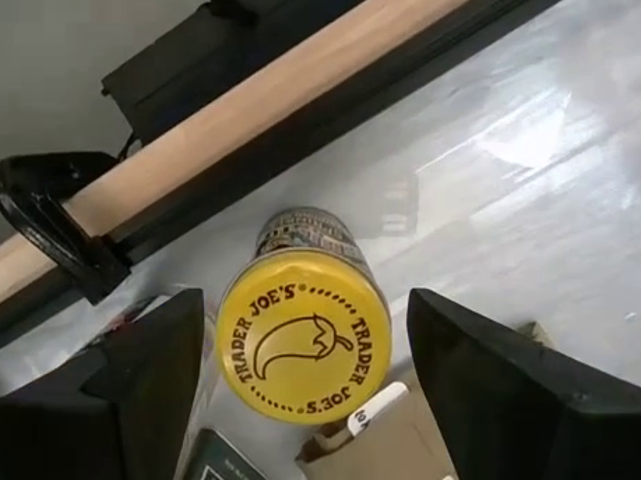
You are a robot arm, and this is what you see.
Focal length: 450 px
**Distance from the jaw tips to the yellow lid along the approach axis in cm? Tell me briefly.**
0.6 centimetres.

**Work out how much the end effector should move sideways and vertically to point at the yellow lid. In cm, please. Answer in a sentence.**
Move 0.2 centimetres left and 0.6 centimetres down.

